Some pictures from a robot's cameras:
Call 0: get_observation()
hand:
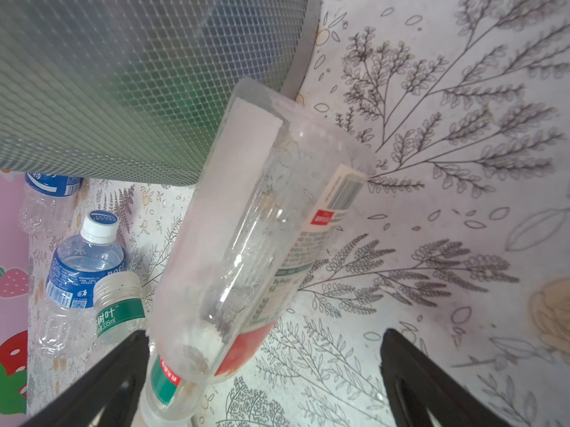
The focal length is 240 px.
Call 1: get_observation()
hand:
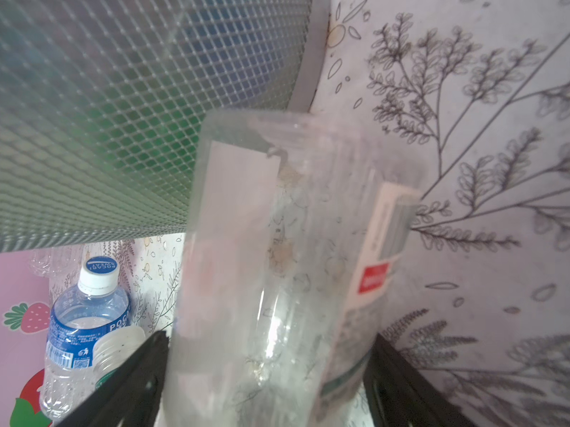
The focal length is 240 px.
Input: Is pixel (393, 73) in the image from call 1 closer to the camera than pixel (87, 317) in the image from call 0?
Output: Yes
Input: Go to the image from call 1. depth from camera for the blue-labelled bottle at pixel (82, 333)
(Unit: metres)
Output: 0.201 m
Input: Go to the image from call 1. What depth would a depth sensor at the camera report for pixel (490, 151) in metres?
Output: 0.082 m
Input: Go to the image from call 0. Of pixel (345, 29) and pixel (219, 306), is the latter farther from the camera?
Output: No
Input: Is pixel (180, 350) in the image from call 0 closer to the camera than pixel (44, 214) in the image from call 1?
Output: No
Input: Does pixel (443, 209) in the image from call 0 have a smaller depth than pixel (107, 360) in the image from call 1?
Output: Yes
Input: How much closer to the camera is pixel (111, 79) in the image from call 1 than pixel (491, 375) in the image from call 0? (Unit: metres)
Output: 0.042 m
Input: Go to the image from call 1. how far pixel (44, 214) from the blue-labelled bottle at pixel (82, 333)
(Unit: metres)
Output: 0.191 m
